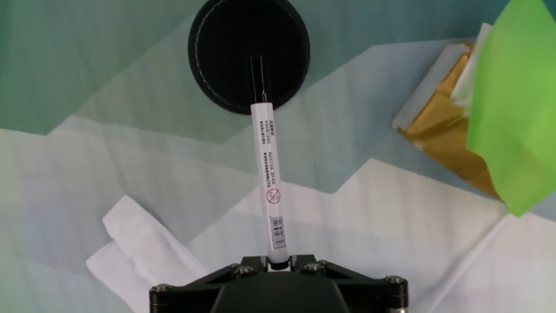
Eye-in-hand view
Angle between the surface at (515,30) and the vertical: 70°
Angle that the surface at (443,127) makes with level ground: 17°
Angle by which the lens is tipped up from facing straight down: 14°
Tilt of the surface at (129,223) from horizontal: 12°
